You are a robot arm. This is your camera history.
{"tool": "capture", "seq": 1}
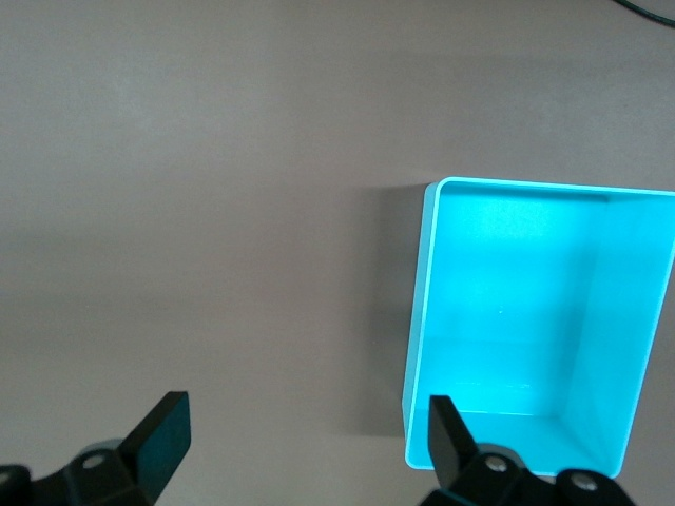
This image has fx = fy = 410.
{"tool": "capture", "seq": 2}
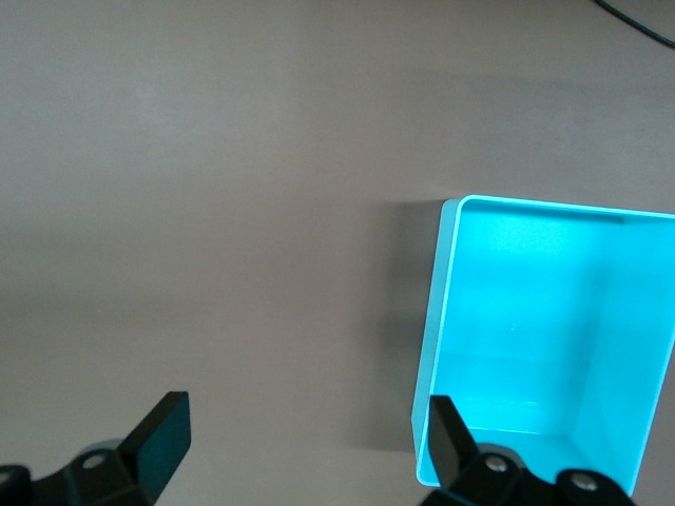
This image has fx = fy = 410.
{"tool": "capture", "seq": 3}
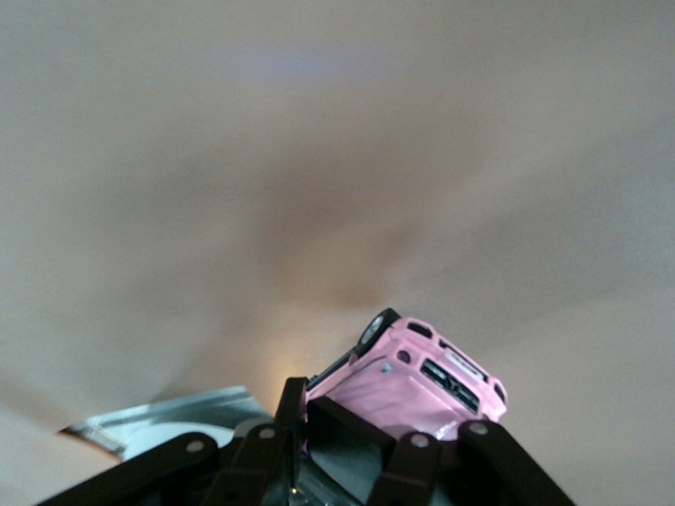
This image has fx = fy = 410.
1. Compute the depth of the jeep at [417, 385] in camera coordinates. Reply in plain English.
13.3 cm from the camera.
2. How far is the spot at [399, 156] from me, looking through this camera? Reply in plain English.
16.4 cm or so.
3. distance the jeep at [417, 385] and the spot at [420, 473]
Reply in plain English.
It's about 3.7 cm.
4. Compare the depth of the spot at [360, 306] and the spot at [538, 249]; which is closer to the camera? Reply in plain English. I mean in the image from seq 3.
Closer: the spot at [538, 249]
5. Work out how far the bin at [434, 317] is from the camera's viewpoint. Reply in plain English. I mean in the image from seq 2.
45.3 cm from the camera.
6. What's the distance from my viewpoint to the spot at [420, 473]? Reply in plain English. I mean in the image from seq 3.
The camera is 9.8 cm from the spot at [420, 473].
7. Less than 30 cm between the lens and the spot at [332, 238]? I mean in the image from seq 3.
yes
